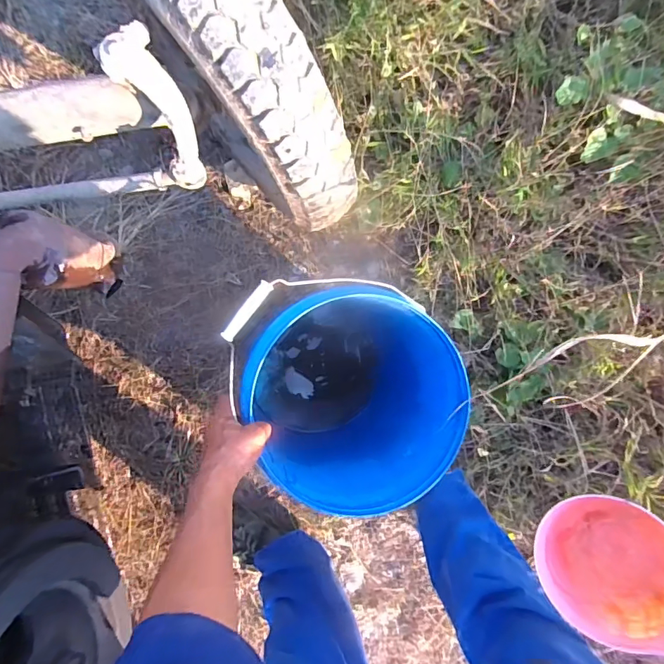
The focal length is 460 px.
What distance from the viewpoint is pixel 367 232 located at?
896 mm

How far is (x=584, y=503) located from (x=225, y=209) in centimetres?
80.7

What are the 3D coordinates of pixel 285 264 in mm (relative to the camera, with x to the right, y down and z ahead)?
(-97, -143, 960)

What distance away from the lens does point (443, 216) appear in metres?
0.865

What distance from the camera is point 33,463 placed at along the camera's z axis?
705 millimetres

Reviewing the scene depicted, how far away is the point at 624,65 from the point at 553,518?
2.111 ft

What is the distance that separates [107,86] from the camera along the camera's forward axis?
0.586 metres

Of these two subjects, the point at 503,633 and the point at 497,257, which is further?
the point at 497,257

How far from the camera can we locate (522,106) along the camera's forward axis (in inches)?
32.40

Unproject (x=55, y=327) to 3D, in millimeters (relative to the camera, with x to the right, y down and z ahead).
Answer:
(-461, -8, 762)

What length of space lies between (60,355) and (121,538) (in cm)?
55.1

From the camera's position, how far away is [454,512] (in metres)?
0.851

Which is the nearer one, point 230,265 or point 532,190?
point 532,190

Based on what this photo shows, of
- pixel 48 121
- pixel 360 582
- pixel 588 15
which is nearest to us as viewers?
pixel 48 121

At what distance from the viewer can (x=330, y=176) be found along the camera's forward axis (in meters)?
0.583

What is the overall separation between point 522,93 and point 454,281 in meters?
0.356

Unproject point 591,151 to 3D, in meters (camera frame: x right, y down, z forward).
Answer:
(0.395, -0.274, 0.694)

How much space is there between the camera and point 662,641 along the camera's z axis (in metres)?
0.450

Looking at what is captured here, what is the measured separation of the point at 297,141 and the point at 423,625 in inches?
42.16

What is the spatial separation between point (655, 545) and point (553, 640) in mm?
189

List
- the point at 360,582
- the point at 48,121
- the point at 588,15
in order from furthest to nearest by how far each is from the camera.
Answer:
the point at 360,582 → the point at 588,15 → the point at 48,121

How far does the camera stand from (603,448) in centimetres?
85.0

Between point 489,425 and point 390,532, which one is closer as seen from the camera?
point 489,425
